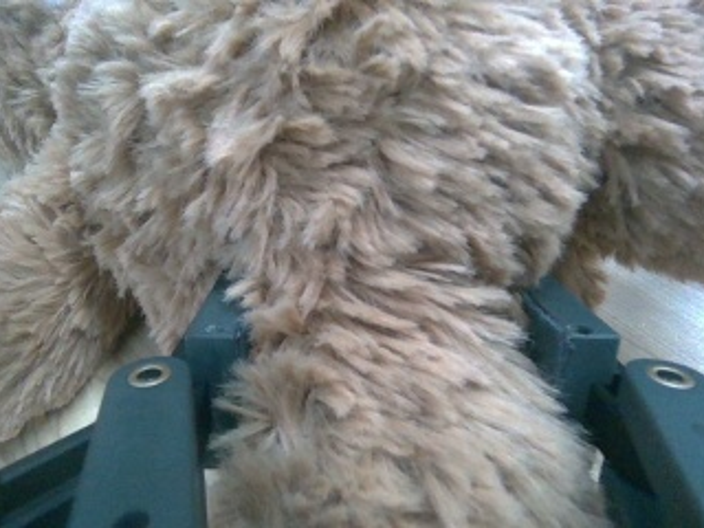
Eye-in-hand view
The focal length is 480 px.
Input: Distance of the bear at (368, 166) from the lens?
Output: 74 mm
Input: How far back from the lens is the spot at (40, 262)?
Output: 115 mm
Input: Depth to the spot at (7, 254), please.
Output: 111 mm
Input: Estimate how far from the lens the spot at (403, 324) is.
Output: 72 mm
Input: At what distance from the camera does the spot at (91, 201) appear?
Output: 103 mm
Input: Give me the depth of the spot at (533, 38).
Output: 74 mm
